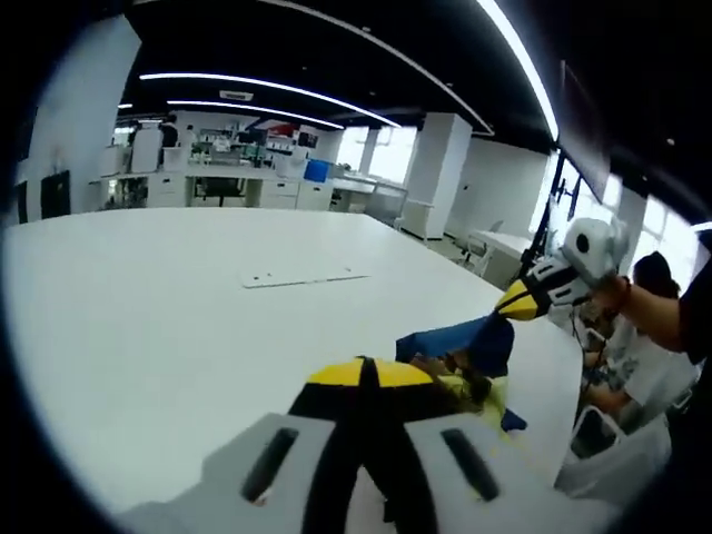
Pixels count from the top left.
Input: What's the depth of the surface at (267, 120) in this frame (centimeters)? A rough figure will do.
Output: 536 centimeters
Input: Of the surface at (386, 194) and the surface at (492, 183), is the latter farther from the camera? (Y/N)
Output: Y
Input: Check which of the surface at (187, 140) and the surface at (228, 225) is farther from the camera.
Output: the surface at (187, 140)
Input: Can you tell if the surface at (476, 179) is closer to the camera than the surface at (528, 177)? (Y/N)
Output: N
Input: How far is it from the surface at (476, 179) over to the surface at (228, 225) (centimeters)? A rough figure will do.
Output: 527 centimeters
